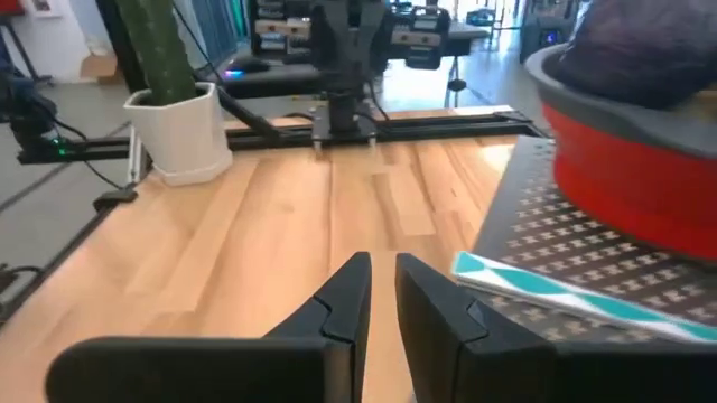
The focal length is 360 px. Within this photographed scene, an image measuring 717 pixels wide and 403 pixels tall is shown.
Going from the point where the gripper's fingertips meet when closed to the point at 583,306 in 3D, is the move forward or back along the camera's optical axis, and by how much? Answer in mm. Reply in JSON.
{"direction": "forward", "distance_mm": 45}

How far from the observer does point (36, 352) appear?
1.113ft

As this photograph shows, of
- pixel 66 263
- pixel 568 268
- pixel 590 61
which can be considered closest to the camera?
pixel 590 61

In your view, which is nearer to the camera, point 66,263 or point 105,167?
point 66,263

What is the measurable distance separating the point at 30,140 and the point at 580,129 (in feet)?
2.903

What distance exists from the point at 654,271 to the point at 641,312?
0.153 feet

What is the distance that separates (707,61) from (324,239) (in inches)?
15.19

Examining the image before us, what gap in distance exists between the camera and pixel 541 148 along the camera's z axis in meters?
0.307

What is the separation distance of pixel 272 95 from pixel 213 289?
0.732m

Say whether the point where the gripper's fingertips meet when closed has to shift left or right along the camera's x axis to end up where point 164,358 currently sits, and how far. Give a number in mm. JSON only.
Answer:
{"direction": "left", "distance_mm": 28}

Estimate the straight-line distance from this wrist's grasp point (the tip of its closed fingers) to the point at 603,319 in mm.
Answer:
108

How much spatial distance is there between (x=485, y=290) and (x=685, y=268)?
108 mm

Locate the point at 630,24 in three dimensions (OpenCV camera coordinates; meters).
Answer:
(0.106, -0.070, 0.140)

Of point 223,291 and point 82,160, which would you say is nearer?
point 223,291

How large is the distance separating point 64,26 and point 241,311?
218.47 inches

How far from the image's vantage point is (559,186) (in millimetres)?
240

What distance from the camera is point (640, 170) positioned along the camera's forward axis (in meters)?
0.162

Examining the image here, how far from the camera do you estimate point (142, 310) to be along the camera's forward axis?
0.377 meters

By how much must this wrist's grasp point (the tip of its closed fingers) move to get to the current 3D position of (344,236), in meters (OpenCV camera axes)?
(-0.025, 0.023, 0.358)

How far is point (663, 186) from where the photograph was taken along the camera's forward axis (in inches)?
6.34

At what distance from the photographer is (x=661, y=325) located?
145 millimetres

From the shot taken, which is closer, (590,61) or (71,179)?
(590,61)

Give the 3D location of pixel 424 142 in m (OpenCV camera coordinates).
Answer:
(0.134, -0.120, 0.713)

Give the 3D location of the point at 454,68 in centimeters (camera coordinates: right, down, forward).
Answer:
(35.5, -48.7, 130.3)

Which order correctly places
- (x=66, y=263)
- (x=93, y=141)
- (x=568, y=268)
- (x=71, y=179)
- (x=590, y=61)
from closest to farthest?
(x=590, y=61) < (x=568, y=268) < (x=66, y=263) < (x=71, y=179) < (x=93, y=141)

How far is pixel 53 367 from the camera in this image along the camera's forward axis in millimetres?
34

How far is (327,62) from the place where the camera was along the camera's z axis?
0.323 meters
